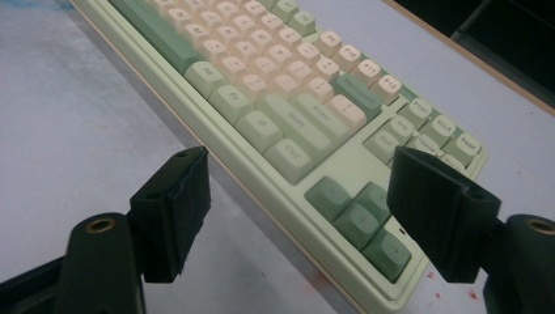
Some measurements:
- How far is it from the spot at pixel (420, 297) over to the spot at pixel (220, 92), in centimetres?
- It comes to 15.8 centimetres.
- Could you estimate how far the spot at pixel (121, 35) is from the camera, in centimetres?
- Looks like 17.9 centimetres.
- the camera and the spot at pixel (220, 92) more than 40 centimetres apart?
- No.
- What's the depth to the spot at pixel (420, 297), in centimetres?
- The depth is 15.4 centimetres.
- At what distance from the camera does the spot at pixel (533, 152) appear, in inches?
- It's about 11.3 inches away.
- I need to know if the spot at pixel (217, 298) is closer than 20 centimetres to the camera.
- Yes.
